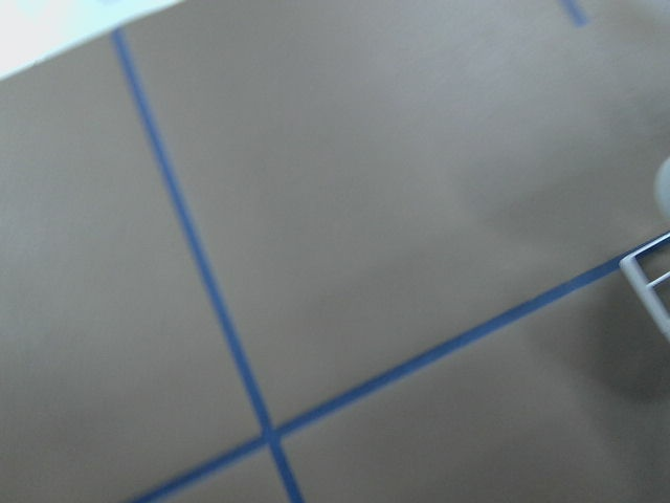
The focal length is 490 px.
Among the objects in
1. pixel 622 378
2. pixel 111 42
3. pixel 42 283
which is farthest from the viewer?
pixel 111 42

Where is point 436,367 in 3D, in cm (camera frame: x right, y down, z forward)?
(8.0, 9.0, 38.9)

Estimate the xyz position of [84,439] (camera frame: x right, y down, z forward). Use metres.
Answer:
(-0.199, 0.147, 0.385)

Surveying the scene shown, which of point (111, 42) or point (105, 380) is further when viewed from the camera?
point (111, 42)

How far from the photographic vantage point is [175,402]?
389mm

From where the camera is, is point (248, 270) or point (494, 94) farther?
point (494, 94)

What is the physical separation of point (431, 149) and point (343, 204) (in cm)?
9.3

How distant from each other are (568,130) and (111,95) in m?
0.419

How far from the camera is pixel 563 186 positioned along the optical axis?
0.419m

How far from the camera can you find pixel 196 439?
38.2cm

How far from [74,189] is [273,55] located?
0.219 meters

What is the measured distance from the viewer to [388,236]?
0.415 meters

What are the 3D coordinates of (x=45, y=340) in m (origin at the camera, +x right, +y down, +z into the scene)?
(-0.241, 0.071, 0.404)

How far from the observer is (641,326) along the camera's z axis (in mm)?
390

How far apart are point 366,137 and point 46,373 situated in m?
0.335

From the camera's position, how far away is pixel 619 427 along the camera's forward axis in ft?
1.224

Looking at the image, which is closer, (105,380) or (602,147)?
(105,380)

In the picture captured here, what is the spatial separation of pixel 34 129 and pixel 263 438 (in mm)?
349

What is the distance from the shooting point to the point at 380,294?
0.404 metres

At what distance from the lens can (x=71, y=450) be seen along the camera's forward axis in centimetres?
38.3

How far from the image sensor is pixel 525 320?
395mm

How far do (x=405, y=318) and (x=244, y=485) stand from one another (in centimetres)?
18.0

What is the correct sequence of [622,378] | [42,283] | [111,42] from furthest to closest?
1. [111,42]
2. [42,283]
3. [622,378]
